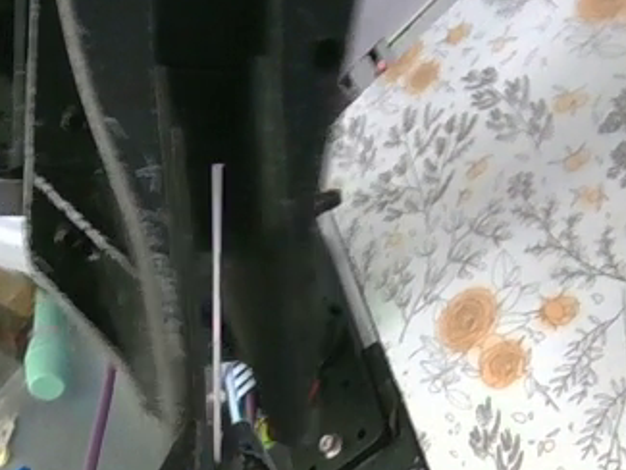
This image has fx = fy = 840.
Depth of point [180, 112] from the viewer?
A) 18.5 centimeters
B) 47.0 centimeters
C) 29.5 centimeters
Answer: A
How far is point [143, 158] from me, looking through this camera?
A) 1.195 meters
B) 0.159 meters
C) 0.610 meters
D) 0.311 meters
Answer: B
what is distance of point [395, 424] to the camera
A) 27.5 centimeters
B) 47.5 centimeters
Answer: B
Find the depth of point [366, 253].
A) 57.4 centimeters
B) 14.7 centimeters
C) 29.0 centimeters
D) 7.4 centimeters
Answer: A
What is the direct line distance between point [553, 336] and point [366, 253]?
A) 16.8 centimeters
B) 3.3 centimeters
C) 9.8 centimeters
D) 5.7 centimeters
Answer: A
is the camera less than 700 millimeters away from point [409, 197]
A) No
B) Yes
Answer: B
